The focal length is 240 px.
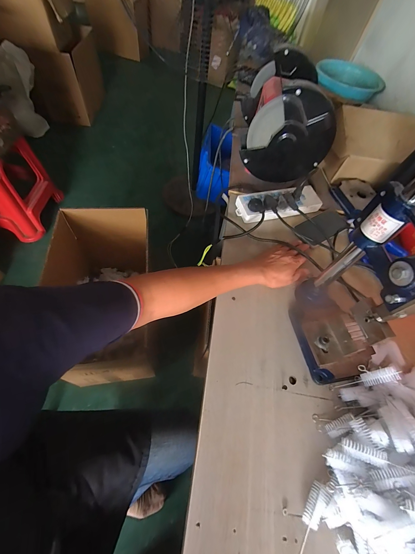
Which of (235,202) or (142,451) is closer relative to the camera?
(142,451)

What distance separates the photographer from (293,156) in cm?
64.0

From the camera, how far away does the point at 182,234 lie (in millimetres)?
1477

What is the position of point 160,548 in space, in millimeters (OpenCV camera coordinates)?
(-149, 858, 751)

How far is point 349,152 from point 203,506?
2.963 ft

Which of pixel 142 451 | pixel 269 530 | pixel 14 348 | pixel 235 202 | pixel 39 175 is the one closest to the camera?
pixel 14 348

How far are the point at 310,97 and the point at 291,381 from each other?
596 mm

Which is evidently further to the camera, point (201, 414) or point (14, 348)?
point (201, 414)

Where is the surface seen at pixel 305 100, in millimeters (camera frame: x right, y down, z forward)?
(218, -393, 528)

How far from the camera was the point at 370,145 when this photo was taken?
740 mm

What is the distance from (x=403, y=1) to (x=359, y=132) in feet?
3.383

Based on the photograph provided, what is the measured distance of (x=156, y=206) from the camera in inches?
71.41

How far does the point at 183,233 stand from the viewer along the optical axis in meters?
1.476

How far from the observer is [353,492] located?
0.301 metres

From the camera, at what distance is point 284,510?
33.3cm

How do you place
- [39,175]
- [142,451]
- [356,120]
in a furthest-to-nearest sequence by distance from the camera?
1. [39,175]
2. [356,120]
3. [142,451]

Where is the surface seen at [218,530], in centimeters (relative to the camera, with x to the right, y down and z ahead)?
(1.5, 33.6, 31.5)

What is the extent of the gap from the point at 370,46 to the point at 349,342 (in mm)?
1836

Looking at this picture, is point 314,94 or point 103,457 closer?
point 103,457

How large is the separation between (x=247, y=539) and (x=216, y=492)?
6.1 centimetres

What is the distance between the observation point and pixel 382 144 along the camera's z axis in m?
0.746

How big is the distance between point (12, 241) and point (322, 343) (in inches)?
61.87

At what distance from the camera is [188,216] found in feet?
5.281
